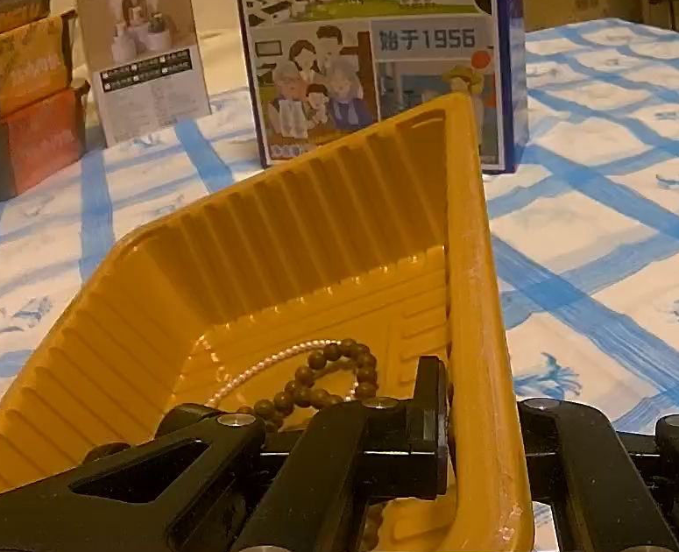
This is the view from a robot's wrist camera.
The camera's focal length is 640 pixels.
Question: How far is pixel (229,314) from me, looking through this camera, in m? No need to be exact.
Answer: 0.33m

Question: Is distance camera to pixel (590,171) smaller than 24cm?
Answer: no

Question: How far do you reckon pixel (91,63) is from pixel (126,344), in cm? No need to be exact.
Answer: 51cm

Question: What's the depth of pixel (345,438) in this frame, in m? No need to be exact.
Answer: 0.09m

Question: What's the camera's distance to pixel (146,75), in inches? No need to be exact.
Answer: 28in

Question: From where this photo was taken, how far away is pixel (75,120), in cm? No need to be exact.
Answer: 71cm

